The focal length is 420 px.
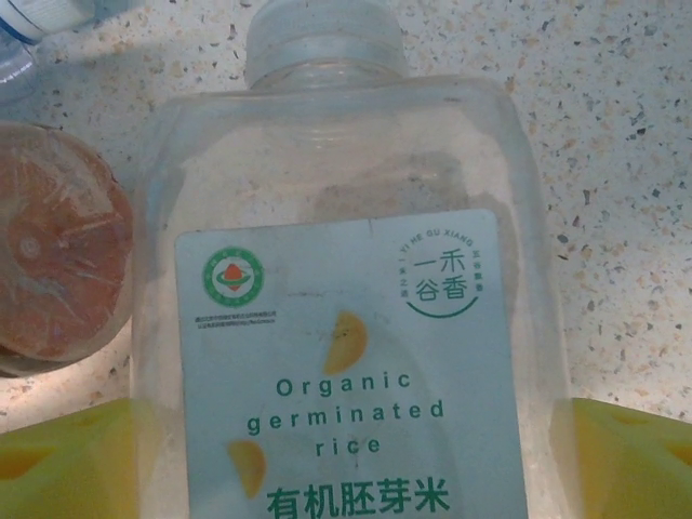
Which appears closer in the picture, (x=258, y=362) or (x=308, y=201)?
(x=258, y=362)

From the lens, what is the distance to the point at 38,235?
0.286 feet

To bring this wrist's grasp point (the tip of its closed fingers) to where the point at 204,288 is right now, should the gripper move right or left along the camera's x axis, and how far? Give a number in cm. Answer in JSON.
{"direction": "left", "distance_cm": 2.8}

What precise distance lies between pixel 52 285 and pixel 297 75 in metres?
0.092

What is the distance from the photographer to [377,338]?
0.077 meters

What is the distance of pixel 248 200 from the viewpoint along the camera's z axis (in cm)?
13.2

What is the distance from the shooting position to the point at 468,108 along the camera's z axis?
0.131 meters

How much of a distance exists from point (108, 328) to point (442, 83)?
119mm

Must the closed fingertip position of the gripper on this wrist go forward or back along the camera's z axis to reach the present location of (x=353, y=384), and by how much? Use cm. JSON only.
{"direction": "back", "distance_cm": 1.7}

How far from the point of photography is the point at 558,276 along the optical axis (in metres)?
0.130

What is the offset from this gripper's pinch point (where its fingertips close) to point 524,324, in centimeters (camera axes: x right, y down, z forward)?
(5.0, -1.7, 3.0)

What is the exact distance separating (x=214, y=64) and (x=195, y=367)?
10.3cm

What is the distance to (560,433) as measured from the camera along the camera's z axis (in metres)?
0.091

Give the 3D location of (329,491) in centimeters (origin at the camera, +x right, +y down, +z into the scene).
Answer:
(-0.3, 4.1, 7.5)

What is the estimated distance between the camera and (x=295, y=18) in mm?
137

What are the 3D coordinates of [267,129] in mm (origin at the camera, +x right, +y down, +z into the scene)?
(-25, -41, 130)

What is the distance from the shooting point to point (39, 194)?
0.089 m

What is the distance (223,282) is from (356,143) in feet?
0.240

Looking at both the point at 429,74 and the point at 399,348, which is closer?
the point at 399,348

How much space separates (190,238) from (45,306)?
36 millimetres

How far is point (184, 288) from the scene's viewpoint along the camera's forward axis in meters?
0.079

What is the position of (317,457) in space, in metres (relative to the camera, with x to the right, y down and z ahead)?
(-0.005, 0.035, 0.076)

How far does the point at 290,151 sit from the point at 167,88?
4.6 cm

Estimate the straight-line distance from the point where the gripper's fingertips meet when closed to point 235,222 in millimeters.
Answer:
71

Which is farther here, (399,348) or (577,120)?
(577,120)
